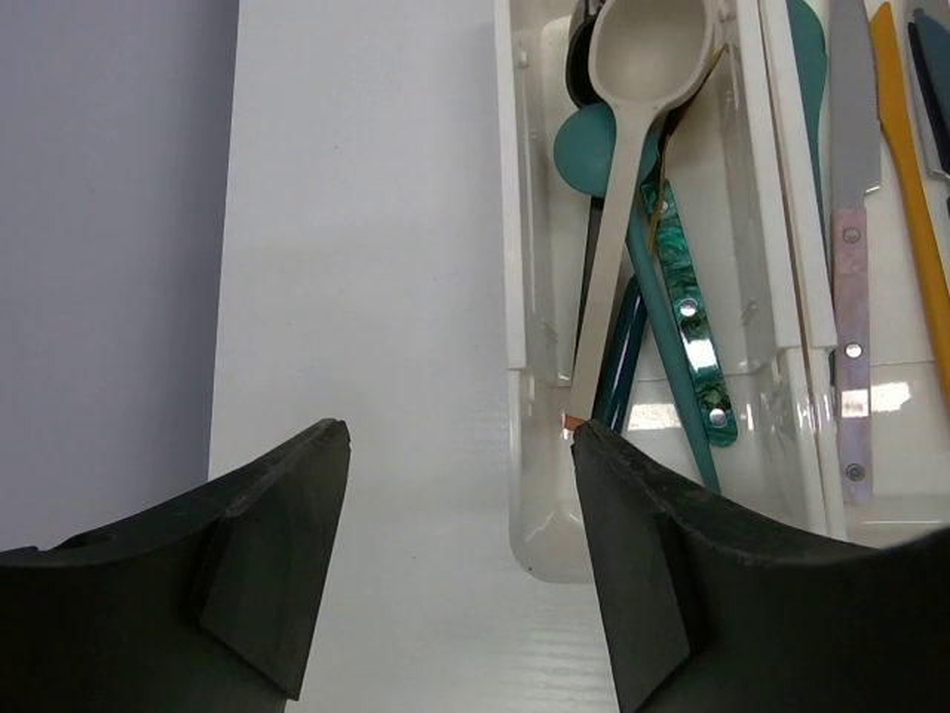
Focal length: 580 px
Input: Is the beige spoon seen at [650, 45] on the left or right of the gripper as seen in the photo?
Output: right
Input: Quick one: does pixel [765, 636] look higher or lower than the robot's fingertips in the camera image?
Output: lower
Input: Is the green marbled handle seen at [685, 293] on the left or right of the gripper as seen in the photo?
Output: right
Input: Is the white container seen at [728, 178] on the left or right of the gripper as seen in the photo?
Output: right
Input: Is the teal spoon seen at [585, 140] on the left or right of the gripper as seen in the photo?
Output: right
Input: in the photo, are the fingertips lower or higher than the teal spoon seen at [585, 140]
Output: lower
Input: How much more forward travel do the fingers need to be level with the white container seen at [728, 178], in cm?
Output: 13.8 cm
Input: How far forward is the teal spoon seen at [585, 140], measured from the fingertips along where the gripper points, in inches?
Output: 5.5 in
